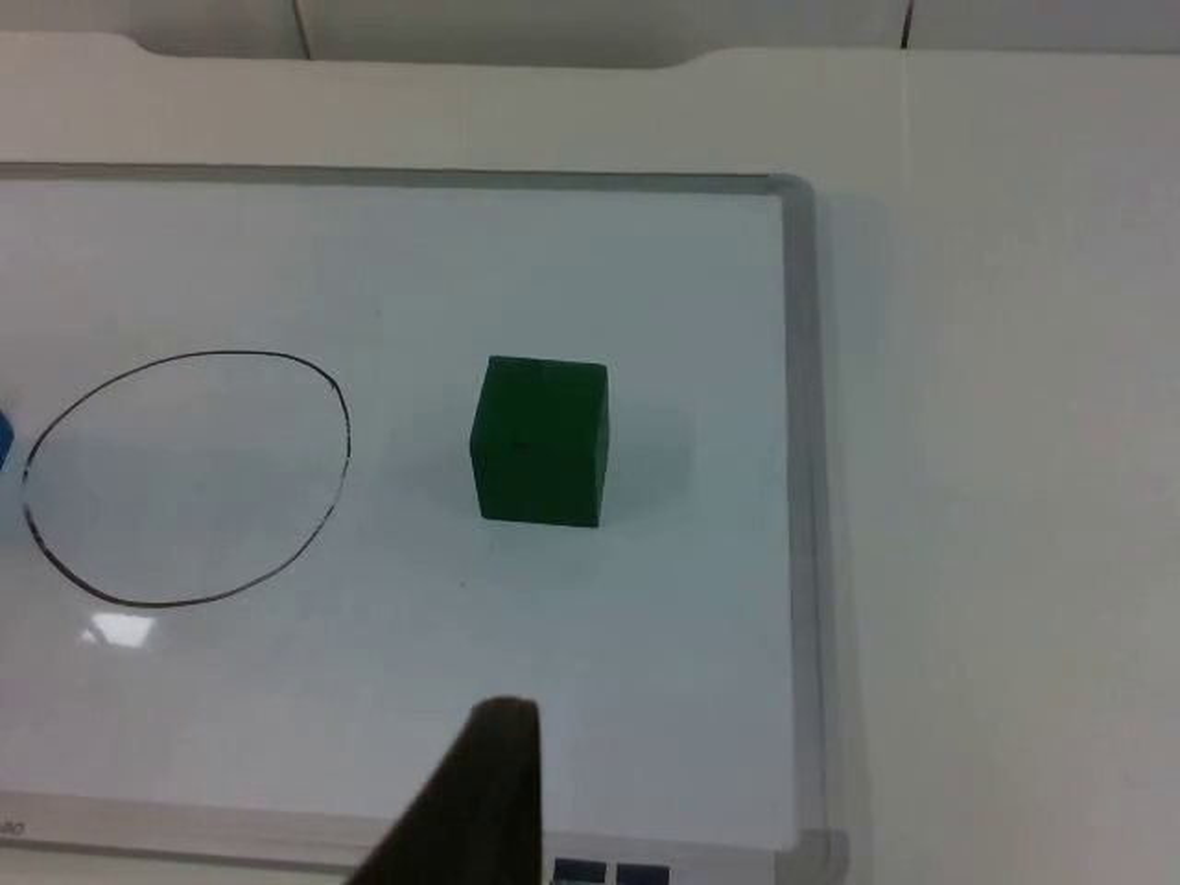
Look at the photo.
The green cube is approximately five centimetres in width.
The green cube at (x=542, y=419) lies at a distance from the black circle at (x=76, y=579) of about twenty-one centimetres.
